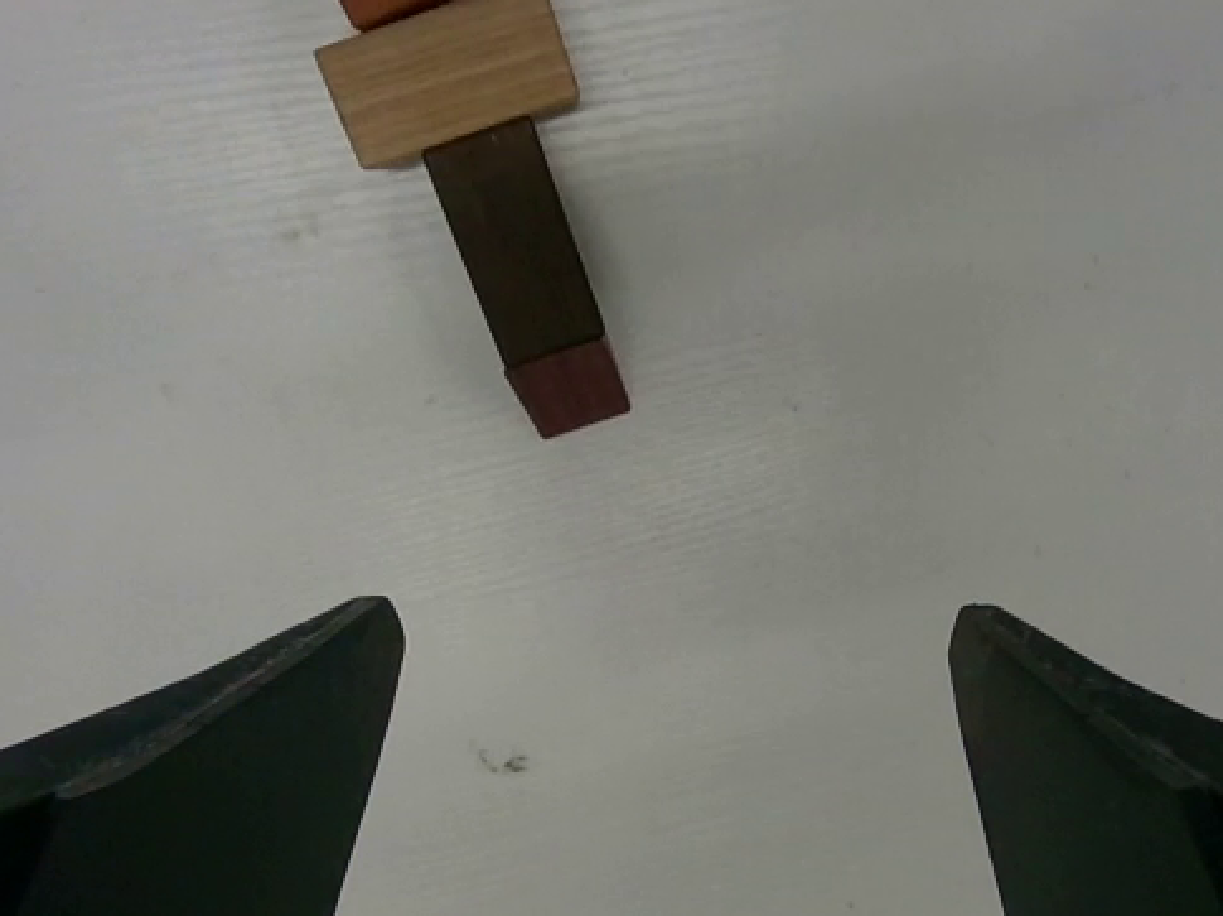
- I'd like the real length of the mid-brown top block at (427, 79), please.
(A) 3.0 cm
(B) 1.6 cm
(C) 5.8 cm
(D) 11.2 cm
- C
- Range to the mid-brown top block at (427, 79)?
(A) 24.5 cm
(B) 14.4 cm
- A
